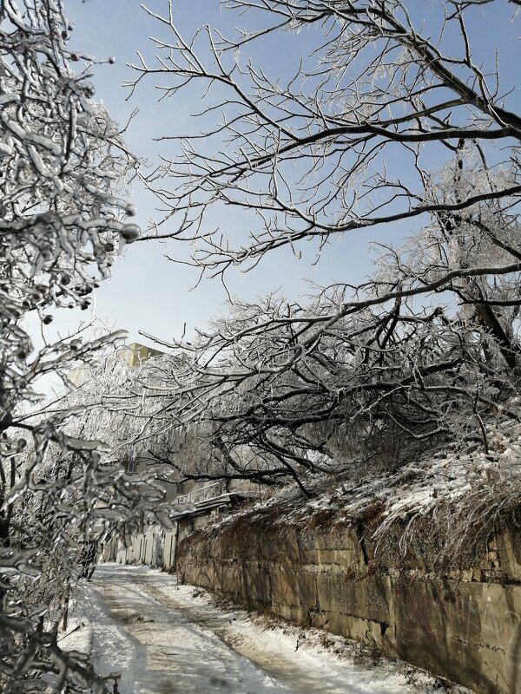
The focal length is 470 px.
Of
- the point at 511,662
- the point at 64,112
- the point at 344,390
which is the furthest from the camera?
the point at 344,390

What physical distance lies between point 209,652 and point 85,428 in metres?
5.18

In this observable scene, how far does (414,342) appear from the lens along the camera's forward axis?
23.8 ft

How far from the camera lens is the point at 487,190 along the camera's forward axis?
5.96m

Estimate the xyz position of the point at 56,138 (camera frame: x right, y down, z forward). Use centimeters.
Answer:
(-100, -102, 232)

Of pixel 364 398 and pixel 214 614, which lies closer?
pixel 364 398

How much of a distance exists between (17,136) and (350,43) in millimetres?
4927

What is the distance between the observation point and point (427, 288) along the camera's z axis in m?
5.18

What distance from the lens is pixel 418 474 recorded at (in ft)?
20.4

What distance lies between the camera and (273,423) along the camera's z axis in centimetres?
787

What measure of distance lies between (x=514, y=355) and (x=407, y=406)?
5.59 ft

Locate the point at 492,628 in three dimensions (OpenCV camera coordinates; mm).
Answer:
(2001, 2427, 4086)

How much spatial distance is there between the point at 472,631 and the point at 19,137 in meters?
5.04

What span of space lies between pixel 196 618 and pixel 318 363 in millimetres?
5704

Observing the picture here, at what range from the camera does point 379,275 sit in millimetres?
7129

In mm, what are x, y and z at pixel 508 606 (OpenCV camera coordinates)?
(2073, 2175, 3967)

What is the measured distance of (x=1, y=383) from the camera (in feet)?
5.10

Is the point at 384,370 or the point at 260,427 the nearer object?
the point at 384,370

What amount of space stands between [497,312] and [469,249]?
1650 mm

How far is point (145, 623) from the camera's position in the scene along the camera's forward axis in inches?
343

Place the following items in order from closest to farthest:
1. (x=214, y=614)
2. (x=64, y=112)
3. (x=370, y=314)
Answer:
1. (x=64, y=112)
2. (x=370, y=314)
3. (x=214, y=614)

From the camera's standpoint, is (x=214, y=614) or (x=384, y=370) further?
(x=214, y=614)

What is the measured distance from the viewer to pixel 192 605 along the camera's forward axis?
36.3 feet
